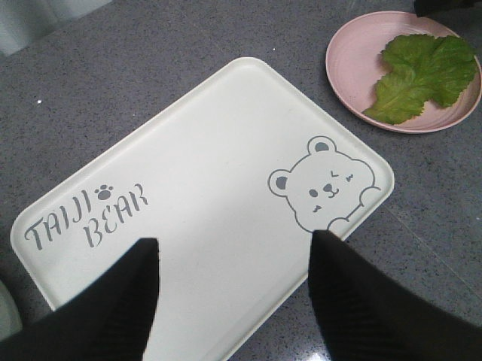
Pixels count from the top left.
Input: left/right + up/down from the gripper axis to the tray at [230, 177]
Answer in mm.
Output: right by 5 mm, down by 101 mm
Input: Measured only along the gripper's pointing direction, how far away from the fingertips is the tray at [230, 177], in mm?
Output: 300 mm
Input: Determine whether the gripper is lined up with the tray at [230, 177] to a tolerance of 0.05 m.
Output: no
